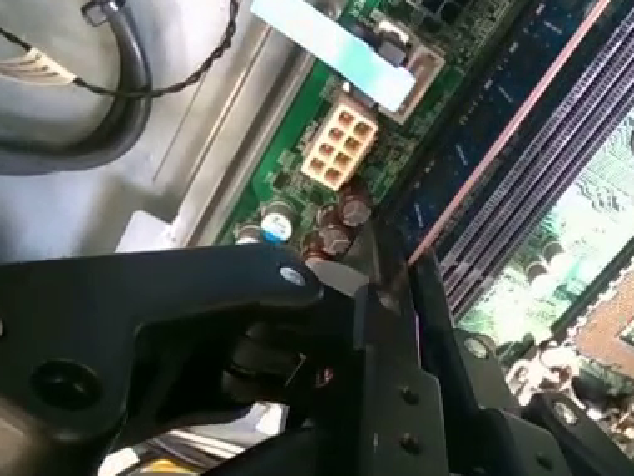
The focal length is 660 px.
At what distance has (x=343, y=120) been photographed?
0.489 feet

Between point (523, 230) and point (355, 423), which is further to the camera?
point (523, 230)

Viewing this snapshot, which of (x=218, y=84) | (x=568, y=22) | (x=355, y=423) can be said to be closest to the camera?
(x=355, y=423)

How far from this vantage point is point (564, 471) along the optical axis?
0.086 m

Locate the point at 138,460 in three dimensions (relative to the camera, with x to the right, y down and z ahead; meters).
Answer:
(-0.056, 0.071, 0.209)

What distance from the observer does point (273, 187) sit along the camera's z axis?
0.544 feet

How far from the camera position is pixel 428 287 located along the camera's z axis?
135 millimetres

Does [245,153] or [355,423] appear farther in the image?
[245,153]

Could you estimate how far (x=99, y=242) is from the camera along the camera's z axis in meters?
0.190

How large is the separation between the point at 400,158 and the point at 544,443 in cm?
8.5

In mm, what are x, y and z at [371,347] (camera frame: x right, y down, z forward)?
(8, 16, 98)

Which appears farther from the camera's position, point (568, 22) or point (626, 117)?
point (626, 117)

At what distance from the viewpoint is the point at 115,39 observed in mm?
166

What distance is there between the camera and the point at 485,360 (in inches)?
4.62

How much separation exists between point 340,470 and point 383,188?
0.096m

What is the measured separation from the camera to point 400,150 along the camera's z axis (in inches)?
6.23

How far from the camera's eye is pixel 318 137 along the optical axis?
0.491 feet

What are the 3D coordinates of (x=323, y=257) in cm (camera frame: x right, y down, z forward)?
(0.2, 0.5, 16.4)

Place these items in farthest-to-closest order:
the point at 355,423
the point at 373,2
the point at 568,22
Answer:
the point at 373,2, the point at 568,22, the point at 355,423

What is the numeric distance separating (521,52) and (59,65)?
0.109 metres

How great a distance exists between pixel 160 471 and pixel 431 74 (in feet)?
0.530

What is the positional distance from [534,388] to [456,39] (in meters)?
0.102

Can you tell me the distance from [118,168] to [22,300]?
0.351 ft
